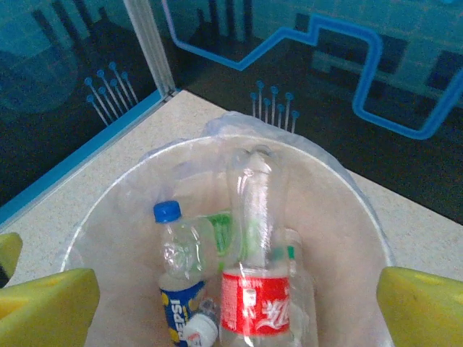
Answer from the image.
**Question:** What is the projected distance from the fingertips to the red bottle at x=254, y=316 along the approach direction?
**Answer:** 8.9 centimeters more.

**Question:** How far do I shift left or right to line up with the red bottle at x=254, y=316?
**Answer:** Maybe 1.6 centimeters right.

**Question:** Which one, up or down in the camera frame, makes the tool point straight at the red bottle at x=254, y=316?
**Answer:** It has to go down to point at the red bottle at x=254, y=316.

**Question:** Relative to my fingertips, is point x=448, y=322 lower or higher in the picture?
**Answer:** In the picture, point x=448, y=322 appears lower than the fingertips.

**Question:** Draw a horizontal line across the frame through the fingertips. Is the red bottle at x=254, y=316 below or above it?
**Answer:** In the frame, the red bottle at x=254, y=316 is below the fingertips.

